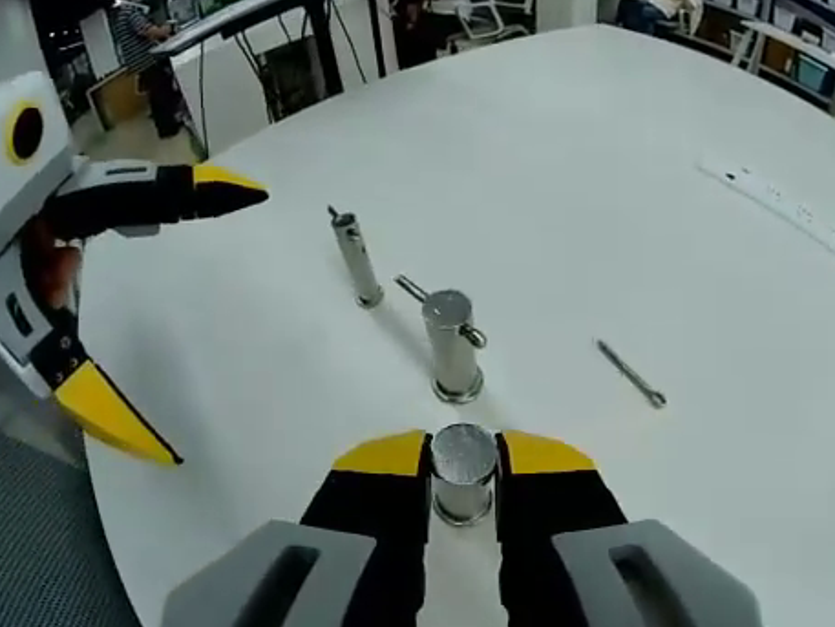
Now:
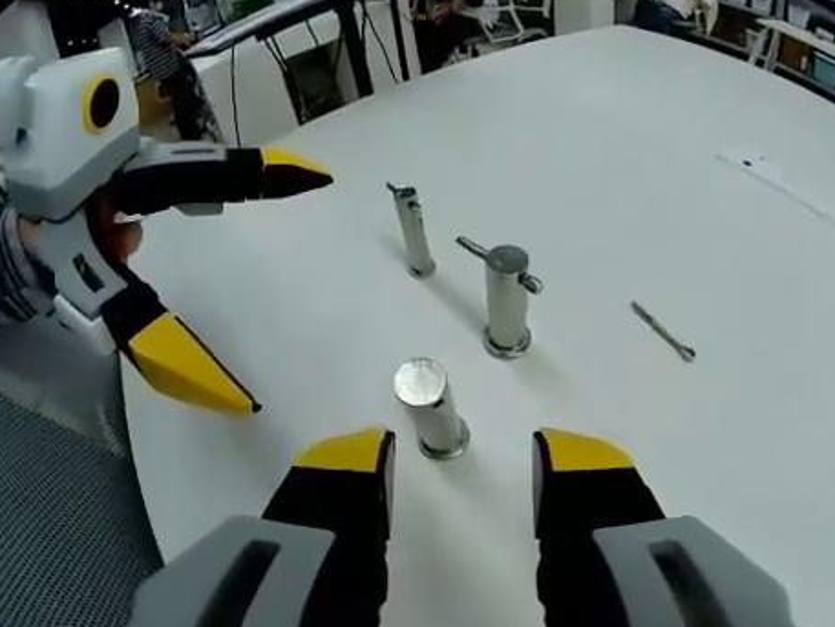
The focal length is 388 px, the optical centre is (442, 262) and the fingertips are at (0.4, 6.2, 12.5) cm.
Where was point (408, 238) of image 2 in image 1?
[351, 267]
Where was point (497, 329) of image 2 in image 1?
[445, 375]
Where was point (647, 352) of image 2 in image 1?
[613, 397]
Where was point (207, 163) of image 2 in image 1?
[137, 184]
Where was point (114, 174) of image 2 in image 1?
[46, 201]
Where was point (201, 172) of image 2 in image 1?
[134, 193]
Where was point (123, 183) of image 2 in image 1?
[57, 208]
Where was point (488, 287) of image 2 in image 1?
[430, 335]
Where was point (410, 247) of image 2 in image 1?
[354, 277]
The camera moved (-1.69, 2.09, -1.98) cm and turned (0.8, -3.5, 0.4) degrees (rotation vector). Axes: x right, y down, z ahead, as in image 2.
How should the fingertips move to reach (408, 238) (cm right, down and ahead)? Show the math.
Match in image 1: (351, 267)
Lens distortion: small
With the camera's turn undone = (351, 267) rotated by (-0.8, 3.5, -0.4) degrees = (376, 273)
Parallax in y = 273 − 238 = 35 px
Pixels from centre = 273 − 262 = 11 px
Depth = (focal length × move down − pixels from centre × move ahead) / parallax = (388 × 2.09 − 11 × (-1.98)) / 35 = (810.92 − (-21.78)) / 35 = 832.7 / 35 = 23.8 cm
Right of the camera = (x − centre x) × depth / focal length = (408 − 442) × 23.8 / 388 = -2.1 cm
Down from the camera = (y − centre y) × depth / focal length = (238 − 262) × 23.8 / 388 = -1.5 cm
Offset = (right, down, depth) − fingertips = (-2.1, -1.5, 23.8) − (0.4, 6.2, 12.5) = (-2.5, -7.7, 11.3) cm
Between the fingers? no
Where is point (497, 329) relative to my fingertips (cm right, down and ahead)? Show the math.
Match in image 1: (445, 375)
Lens distortion: small
With the camera's turn undone = (445, 375) rotated by (-0.8, 3.5, -0.4) degrees = (470, 381)
Parallax in y = 381 − 329 = 52 px
Pixels from centre = 381 − 262 = 119 px
Depth = (focal length × move down − pixels from centre × move ahead) / parallax = (388 × 2.09 − 119 × (-1.98)) / 52 = (810.92 − (-235.62)) / 52 = 1046.54 / 52 = 20.1 cm
Right of the camera ≈ 3.0 cm
Down from the camera ≈ 3.6 cm
Offset = (right, down, depth) − fingertips = (3.0, 3.6, 20.1) − (0.4, 6.2, 12.5) = (2.6, -2.6, 7.6) cm
Between the fingers? no
